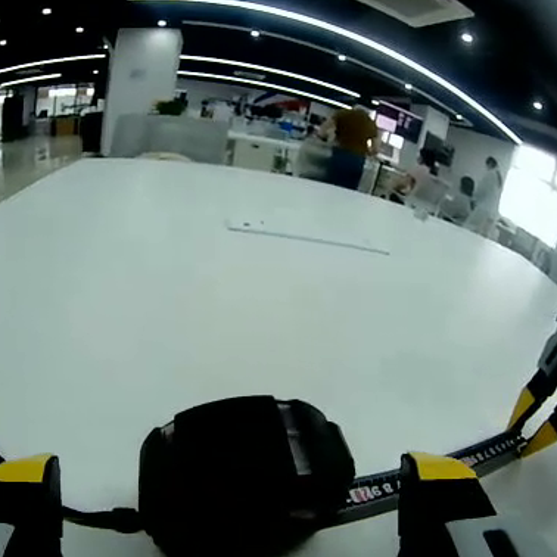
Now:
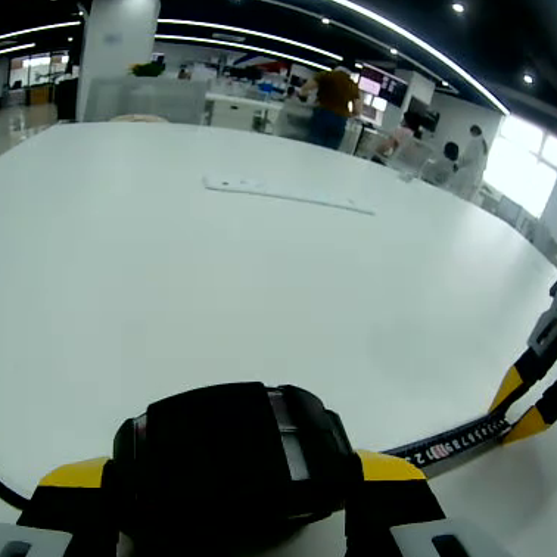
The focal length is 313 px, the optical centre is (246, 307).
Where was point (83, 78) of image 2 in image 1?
[108, 112]
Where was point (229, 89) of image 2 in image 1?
[250, 127]
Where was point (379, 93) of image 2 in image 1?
[395, 130]
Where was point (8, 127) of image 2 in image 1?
[33, 155]
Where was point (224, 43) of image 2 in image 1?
[245, 81]
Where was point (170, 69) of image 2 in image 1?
[192, 107]
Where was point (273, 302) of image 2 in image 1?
[291, 336]
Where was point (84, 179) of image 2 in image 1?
[113, 212]
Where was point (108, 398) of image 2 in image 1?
[135, 416]
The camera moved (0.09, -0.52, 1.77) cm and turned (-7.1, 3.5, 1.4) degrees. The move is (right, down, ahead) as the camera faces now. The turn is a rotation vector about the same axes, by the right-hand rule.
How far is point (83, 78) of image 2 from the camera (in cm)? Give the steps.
Same point in image 1: (108, 112)
Lens distortion: too large to triangulate
Depth ≈ 381.1 cm
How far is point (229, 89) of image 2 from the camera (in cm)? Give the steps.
Same point in image 1: (250, 127)
Lens distortion: too large to triangulate
Depth ≈ 432.1 cm
